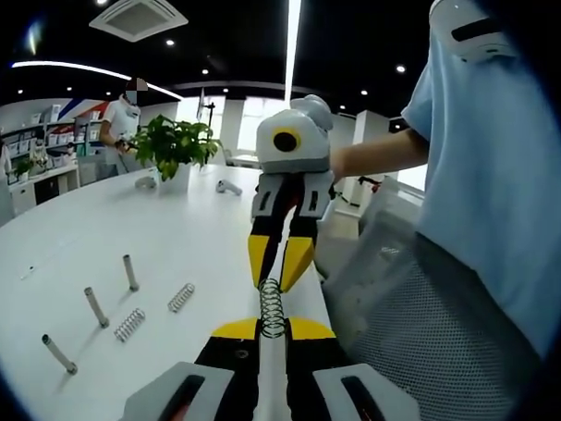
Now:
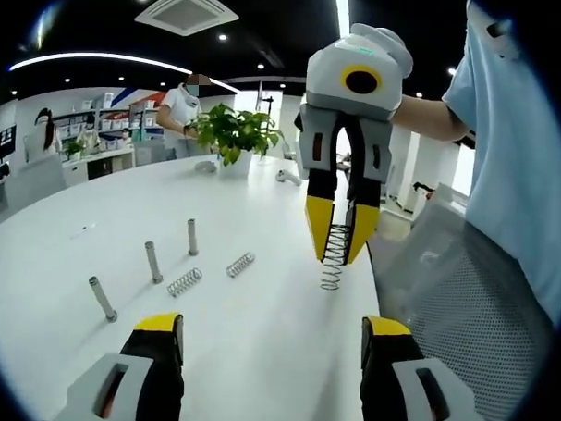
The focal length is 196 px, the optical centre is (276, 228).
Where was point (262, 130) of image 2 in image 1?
[200, 140]
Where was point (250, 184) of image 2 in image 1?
[189, 198]
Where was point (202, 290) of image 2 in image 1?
[148, 331]
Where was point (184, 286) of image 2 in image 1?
[129, 328]
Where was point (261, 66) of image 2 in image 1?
[205, 71]
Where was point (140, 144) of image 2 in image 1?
[84, 160]
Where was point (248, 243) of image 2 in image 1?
[189, 270]
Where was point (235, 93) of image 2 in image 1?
[178, 100]
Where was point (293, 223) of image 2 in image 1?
[233, 240]
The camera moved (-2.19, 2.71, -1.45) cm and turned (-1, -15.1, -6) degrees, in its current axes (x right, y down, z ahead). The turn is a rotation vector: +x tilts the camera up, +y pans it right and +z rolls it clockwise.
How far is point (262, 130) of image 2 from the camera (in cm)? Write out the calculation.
Match in image 1: (200, 140)
Lens distortion: too large to triangulate
Depth by eye: about 75.2 cm
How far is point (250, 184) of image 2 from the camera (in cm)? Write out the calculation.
Match in image 1: (189, 198)
Lens distortion: too large to triangulate
Depth by eye: about 75.4 cm
